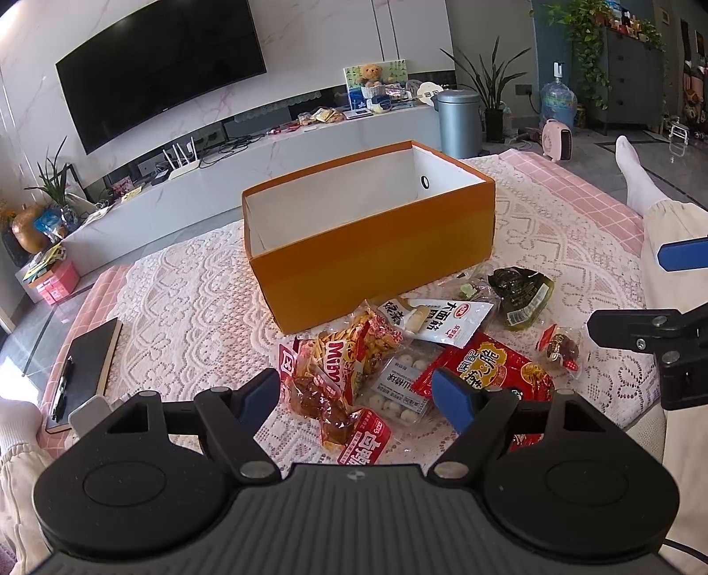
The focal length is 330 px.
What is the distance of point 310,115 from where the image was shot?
1.711 metres

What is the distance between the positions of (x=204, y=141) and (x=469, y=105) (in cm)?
148.1

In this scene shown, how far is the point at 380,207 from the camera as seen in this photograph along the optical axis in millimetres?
547

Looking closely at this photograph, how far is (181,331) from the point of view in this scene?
42.5 cm

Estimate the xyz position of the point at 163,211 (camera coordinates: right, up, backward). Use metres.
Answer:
(-1.080, 0.471, -1.590)

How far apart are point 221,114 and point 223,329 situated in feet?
5.527

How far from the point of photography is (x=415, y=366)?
1.007ft

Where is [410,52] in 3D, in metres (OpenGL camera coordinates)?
(0.327, 1.459, -1.573)

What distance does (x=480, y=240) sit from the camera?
1.275 feet

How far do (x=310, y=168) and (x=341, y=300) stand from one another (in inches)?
8.91

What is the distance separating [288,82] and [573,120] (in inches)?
77.73

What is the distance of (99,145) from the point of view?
133.2 centimetres

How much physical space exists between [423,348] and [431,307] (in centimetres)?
4.8

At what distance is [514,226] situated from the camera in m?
0.473

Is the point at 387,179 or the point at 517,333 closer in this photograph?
the point at 517,333

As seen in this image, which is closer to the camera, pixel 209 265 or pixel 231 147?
pixel 209 265

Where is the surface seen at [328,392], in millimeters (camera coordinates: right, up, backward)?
(-24, -84, -277)

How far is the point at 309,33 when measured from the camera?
1377mm

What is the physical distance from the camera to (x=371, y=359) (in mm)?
320

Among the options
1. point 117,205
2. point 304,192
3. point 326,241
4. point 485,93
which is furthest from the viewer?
point 485,93

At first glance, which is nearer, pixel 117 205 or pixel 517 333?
pixel 517 333

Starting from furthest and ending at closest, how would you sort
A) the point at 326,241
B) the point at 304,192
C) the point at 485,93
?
the point at 485,93, the point at 304,192, the point at 326,241

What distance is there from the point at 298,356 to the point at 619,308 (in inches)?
15.77
